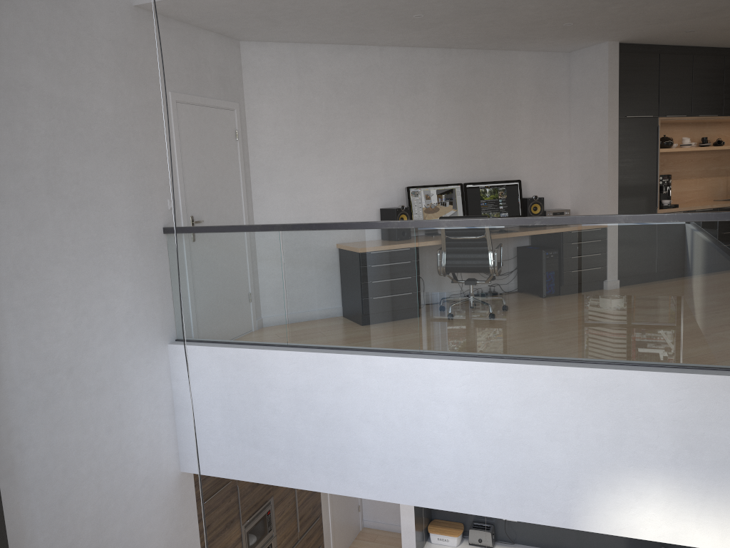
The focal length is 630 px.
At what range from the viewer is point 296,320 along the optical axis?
4567 mm

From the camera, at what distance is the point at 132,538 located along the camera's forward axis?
4560mm

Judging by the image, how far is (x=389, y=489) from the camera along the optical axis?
4390 millimetres

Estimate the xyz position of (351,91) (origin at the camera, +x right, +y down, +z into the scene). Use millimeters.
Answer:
(-132, -1817, 6308)

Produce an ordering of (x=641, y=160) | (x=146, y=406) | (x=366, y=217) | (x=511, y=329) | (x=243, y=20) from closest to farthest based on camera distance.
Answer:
(x=511, y=329) → (x=146, y=406) → (x=243, y=20) → (x=366, y=217) → (x=641, y=160)

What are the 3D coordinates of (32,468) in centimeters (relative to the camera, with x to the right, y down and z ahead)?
(-199, 116, 378)

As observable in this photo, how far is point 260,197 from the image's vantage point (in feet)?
19.9

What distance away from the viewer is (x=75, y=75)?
406cm

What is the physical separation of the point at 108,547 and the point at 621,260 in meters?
3.86

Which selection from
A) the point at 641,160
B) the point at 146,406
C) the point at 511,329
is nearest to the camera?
the point at 511,329

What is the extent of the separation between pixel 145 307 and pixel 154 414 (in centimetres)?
82

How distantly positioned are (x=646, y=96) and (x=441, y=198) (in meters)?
2.64

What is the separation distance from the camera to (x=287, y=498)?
672 cm

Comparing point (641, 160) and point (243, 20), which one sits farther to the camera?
point (641, 160)

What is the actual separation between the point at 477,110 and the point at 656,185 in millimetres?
2279

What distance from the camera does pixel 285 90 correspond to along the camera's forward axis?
6.04 m

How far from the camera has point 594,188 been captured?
23.5ft

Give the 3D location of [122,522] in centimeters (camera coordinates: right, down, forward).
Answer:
(-171, 176, 447)

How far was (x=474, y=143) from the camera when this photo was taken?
6941 mm

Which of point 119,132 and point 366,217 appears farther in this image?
point 366,217

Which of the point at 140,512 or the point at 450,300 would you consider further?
the point at 140,512

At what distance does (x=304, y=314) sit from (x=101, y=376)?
1.43m

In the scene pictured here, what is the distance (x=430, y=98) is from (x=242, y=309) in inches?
129
